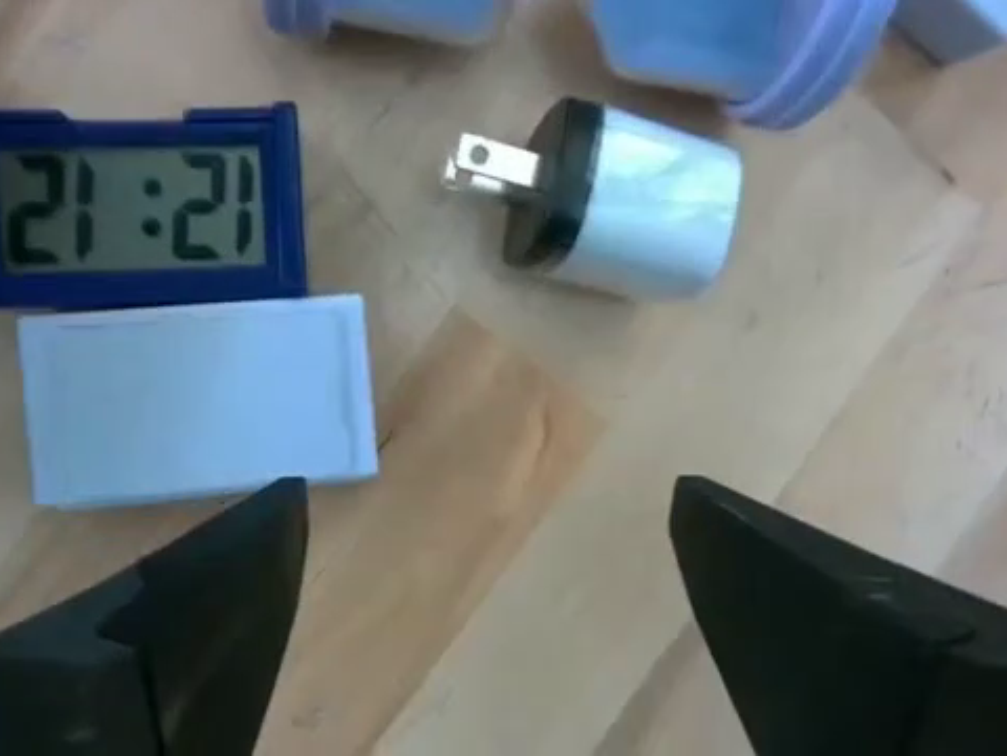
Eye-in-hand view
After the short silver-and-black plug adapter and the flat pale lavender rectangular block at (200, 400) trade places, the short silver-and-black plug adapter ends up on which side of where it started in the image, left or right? left
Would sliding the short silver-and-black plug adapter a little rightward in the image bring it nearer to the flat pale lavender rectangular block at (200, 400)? no
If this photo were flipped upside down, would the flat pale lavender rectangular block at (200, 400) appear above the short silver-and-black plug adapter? yes
